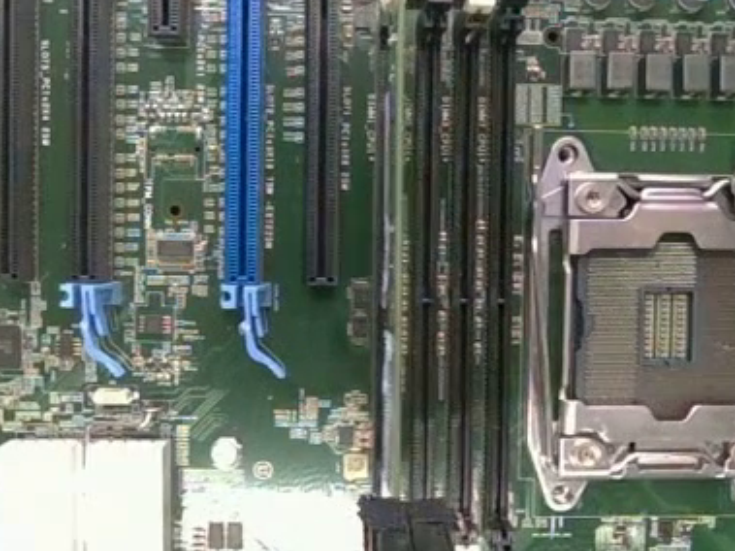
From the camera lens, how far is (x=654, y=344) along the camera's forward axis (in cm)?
20.9

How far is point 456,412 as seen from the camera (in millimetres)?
209

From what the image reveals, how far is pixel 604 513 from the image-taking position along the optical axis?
0.695 ft

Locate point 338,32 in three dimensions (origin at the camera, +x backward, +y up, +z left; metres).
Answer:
(-0.206, 0.065, 0.008)

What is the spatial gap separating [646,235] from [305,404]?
10.3 centimetres

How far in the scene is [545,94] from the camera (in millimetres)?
210

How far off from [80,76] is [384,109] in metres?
0.081

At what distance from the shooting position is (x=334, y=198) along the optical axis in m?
0.207

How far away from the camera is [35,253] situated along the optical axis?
0.676ft

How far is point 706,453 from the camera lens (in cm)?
20.8

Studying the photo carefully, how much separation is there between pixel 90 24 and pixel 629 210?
5.94 inches

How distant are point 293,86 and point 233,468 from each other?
106 millimetres

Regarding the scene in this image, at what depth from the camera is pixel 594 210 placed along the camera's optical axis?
205mm

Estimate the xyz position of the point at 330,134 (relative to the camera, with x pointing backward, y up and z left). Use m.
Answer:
(-0.207, 0.038, 0.010)

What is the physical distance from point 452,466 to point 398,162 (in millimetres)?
84

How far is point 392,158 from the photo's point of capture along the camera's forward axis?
208 mm

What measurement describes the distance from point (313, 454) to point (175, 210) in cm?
7.6

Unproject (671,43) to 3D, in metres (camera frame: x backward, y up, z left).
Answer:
(-0.210, 0.064, -0.084)
